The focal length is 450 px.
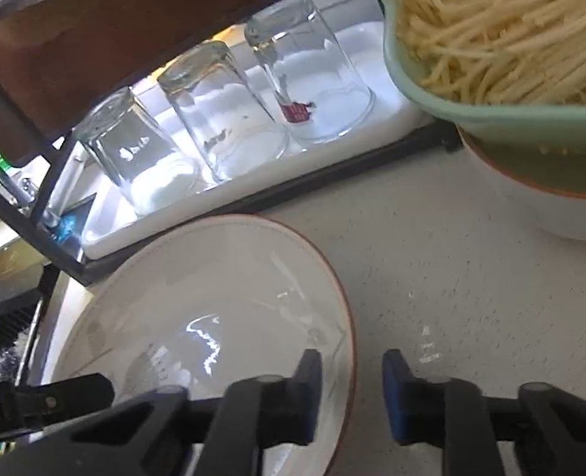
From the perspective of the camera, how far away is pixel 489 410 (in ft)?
0.263

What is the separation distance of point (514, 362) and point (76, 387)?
0.197m

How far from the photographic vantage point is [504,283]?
180mm

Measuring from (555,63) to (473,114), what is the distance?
0.035 meters

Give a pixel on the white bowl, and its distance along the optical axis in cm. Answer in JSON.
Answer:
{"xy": [585, 199], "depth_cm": 11.6}

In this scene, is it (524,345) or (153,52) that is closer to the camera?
(524,345)

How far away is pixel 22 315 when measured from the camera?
15.72 inches

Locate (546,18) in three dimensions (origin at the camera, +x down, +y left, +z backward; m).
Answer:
(-0.068, -0.075, -0.109)

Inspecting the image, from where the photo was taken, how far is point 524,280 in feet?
0.578

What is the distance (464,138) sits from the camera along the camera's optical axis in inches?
5.90

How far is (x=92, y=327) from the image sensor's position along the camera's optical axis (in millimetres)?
248

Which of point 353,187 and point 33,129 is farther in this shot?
point 33,129

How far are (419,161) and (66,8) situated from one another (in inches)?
10.03

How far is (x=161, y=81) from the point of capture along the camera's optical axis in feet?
0.916

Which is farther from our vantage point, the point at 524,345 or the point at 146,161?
the point at 146,161

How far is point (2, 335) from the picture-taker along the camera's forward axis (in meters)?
0.429

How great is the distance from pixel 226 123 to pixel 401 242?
0.159 meters

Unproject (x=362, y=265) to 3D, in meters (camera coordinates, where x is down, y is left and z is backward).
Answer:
(0.014, -0.034, -0.222)
